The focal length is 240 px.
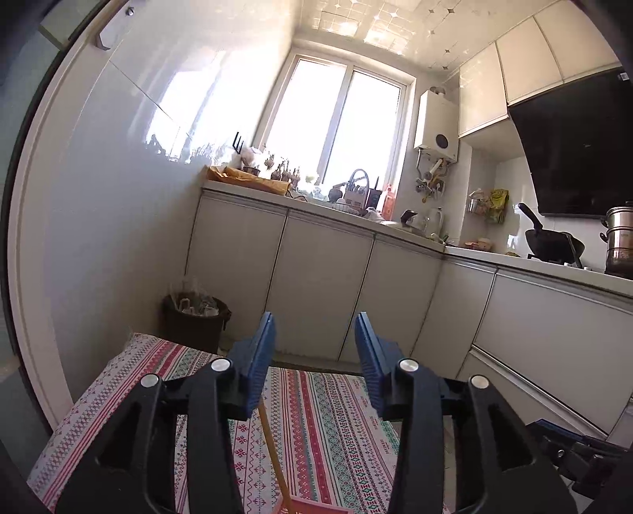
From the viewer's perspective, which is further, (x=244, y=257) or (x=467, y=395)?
(x=244, y=257)

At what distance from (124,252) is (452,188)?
6.155 feet

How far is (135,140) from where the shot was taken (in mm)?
409

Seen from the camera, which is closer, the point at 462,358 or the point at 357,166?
the point at 462,358

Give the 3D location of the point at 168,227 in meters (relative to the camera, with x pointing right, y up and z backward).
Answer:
(-0.520, 0.112, -0.740)

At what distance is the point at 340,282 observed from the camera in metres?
1.086

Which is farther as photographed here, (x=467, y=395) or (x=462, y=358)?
(x=462, y=358)

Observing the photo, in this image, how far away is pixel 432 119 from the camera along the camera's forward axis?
1422 millimetres

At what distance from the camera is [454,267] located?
1033mm

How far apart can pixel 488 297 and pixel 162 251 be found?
1.225m

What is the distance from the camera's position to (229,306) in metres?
1.038

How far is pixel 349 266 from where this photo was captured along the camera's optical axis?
3.549 ft

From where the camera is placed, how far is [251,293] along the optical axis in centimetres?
104.3

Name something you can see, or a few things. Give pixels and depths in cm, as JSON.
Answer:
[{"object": "leaning chopstick", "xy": [273, 455], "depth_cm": 28.7}]

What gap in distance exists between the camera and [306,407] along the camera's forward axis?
0.438 m

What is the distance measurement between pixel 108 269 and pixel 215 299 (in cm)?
57.2

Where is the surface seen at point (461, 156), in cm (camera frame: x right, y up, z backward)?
(105.8, 75.4, -144.3)

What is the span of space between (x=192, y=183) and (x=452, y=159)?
167.9 centimetres
